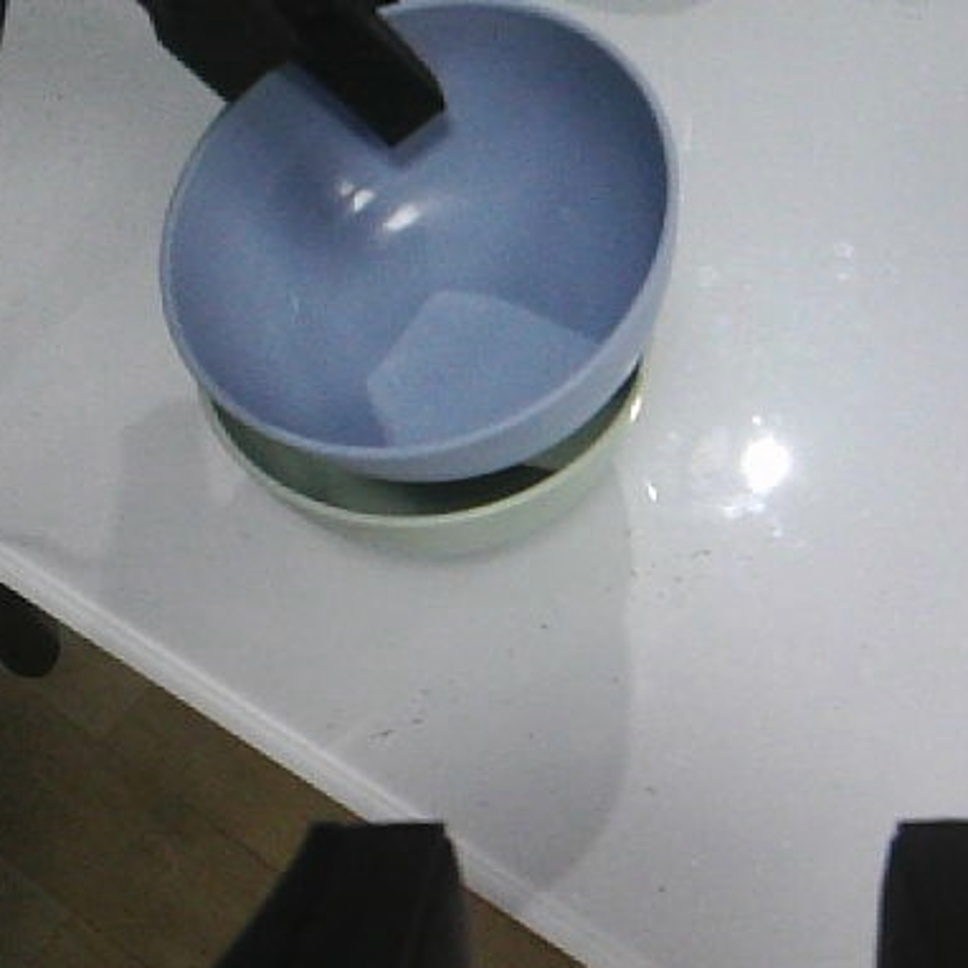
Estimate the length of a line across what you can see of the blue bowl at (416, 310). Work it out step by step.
Actual size ~ 13.9 cm
Edges: (193, 156), (654, 310)
Apparent size = sqrt((654 - 193)**2 + (310 - 156)**2) = 486 px
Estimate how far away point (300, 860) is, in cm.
9.8
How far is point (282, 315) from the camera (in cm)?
39.7
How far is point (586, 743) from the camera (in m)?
0.373
